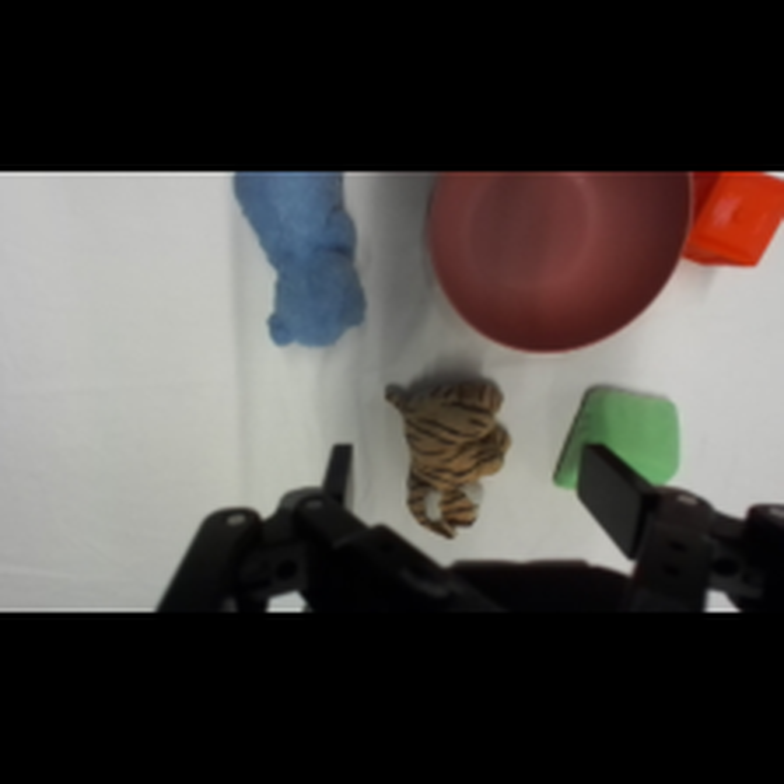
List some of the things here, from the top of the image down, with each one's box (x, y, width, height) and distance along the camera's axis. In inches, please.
1. blue plush toy: [234, 172, 134, 174]; 11.7 in
2. red bowl: [430, 172, 263, 182]; 13.6 in
3. red plastic block: [686, 172, 98, 94]; 11.4 in
4. tiger plush toy: [388, 382, 123, 157]; 12.9 in
5. green sponge: [556, 388, 123, 102]; 13.8 in

